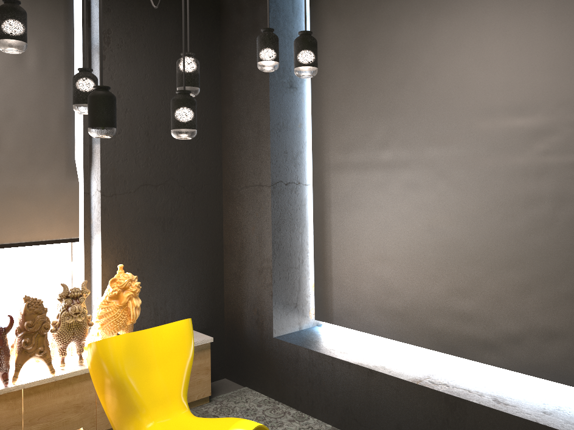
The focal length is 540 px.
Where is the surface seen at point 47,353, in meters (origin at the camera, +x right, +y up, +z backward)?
(-1.51, -0.87, -3.51)

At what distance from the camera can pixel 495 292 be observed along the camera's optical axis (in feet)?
11.1

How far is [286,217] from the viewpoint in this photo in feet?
14.5

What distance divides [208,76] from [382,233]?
2063mm

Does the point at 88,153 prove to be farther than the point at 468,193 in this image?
Yes

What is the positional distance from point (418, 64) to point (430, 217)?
1078 millimetres

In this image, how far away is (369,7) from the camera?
13.0 feet

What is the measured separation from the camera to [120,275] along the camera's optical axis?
12.5 ft

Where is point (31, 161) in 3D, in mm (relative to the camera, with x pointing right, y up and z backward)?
(-1882, 398, -3973)

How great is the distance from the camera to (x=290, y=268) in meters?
4.48

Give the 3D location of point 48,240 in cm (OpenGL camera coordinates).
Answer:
(-178, -19, -409)

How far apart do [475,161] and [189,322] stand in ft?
6.83

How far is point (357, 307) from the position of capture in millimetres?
4253

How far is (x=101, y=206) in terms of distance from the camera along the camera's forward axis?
411 centimetres

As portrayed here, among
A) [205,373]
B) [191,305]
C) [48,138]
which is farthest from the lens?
[191,305]

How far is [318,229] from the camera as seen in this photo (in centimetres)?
454

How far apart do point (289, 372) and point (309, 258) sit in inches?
36.8

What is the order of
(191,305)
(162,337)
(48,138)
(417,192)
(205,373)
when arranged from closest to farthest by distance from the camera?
(162,337) → (417,192) → (48,138) → (205,373) → (191,305)

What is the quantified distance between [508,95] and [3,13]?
9.01 ft

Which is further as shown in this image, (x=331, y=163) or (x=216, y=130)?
(x=216, y=130)

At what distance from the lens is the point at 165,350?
3.34m

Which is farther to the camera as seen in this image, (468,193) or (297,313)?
(297,313)

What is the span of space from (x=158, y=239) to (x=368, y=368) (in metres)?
1.95
